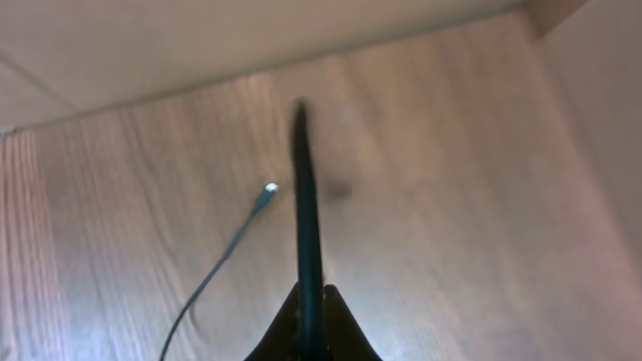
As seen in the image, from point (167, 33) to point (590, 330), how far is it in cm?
57.8

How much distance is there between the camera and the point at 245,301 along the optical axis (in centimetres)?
37.0

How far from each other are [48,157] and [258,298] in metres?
0.292

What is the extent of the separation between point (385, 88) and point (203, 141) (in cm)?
23.9

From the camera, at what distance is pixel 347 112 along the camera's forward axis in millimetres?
425

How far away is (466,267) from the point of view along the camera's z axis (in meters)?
0.400

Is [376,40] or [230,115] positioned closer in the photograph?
[230,115]

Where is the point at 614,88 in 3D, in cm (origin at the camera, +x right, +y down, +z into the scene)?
(35.3, -11.0, 40.0)

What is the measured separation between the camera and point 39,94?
0.340 metres

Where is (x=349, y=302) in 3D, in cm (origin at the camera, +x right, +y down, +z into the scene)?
(3.2, 14.0, 38.0)

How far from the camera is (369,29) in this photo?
0.427 metres

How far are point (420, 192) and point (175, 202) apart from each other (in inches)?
11.50

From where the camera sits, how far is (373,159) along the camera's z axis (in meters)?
0.416

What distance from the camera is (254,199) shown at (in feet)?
1.291

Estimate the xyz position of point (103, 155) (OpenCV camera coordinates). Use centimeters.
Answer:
(-25.5, -2.9, 38.7)

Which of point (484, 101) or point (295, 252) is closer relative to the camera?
point (295, 252)

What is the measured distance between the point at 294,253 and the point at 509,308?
0.868ft

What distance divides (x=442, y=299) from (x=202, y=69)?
396 mm

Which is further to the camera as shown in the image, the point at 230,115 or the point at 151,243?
the point at 230,115

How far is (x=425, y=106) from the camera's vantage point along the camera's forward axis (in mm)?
437

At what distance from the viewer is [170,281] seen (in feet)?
1.204
